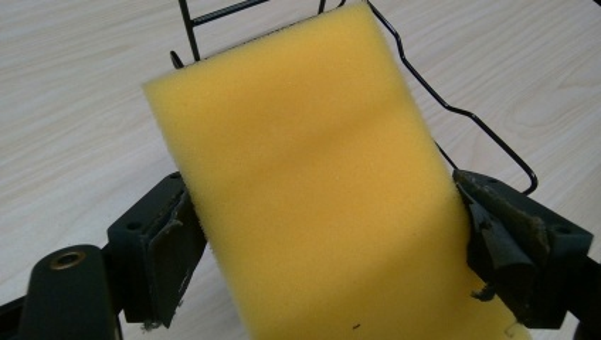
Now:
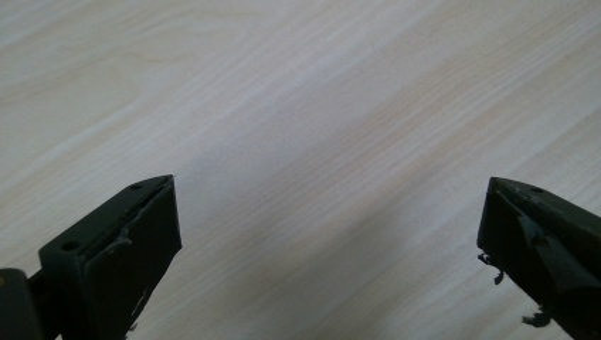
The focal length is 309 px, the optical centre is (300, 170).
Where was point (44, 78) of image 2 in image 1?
out of view
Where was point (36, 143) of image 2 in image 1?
out of view
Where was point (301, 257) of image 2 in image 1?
out of view
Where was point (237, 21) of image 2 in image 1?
out of view
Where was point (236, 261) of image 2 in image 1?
out of view
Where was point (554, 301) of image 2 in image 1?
on the gripper
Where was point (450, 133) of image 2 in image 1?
out of view
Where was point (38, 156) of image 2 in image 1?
out of view
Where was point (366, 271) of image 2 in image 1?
out of view
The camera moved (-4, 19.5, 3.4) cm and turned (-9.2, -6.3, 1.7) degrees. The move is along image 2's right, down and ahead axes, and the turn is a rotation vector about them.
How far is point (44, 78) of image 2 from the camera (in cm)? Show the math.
Match in image 1: out of view, so can't triangulate
Estimated depth ≈ 14.4 cm
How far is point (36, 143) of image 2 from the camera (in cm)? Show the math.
Match in image 1: out of view, so can't triangulate
Estimated depth ≈ 13.7 cm
